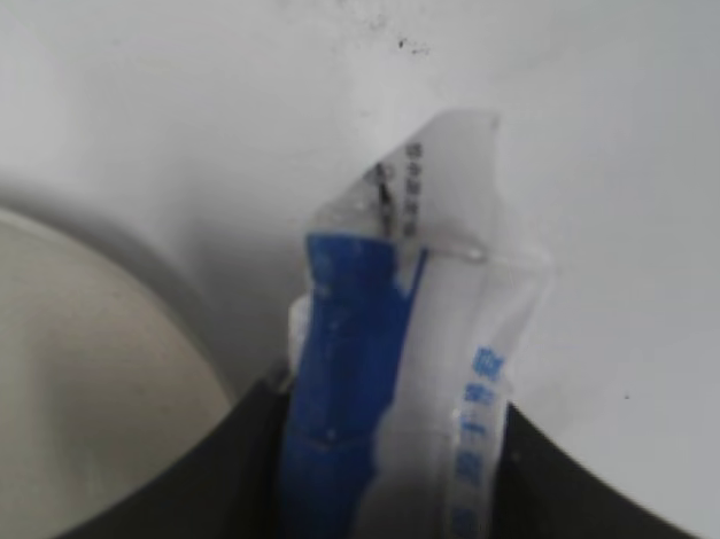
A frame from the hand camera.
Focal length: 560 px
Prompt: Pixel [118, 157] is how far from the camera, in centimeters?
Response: 15.6 cm

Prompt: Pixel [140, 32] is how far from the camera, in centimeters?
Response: 15.1 cm

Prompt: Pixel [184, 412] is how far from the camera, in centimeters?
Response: 17.6 cm

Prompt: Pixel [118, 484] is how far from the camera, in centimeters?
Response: 17.4 cm

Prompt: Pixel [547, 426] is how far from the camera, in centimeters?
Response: 22.2 cm

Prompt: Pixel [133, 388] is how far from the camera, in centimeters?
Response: 16.9 cm

